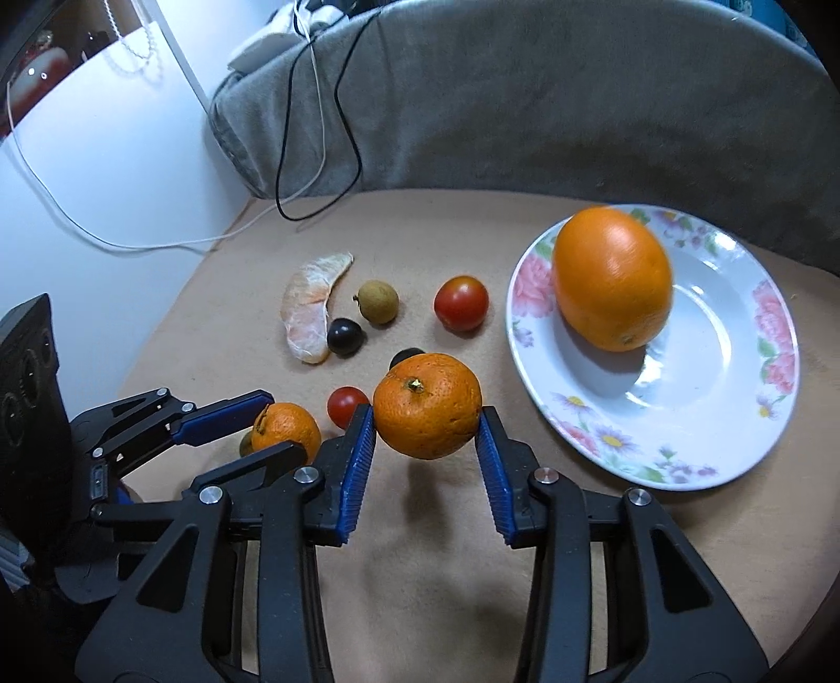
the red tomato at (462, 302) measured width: 0.031 m
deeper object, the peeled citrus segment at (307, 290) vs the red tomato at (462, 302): The peeled citrus segment
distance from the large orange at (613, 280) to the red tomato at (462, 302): 0.084 m
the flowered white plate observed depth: 0.116 m
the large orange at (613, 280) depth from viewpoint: 0.117 m
